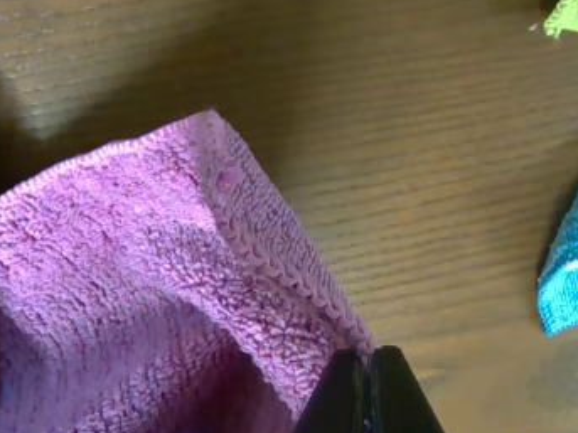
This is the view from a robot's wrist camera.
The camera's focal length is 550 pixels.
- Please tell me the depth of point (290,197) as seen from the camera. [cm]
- 20 cm or so.
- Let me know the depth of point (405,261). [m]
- Somewhere near 0.21 m.
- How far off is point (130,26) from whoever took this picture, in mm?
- It's roughly 173 mm from the lens.
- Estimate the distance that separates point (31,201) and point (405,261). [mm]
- Close to 128 mm.
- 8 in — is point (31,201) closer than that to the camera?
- Yes.
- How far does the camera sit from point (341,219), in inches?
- It's roughly 8 in from the lens.
